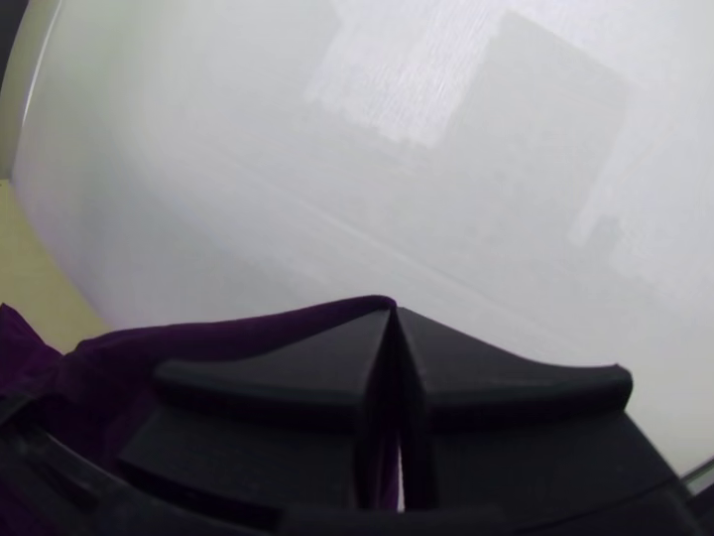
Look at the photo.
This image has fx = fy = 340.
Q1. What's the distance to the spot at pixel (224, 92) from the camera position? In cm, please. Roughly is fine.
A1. 35cm.

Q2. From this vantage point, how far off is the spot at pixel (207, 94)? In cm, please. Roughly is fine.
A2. 35cm.

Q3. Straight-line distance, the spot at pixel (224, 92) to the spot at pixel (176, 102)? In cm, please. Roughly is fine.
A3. 8cm.

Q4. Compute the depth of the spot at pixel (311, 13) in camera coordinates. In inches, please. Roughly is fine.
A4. 12in.

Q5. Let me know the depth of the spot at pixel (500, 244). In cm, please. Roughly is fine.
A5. 32cm.

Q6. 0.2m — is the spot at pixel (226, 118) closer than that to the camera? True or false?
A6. False.

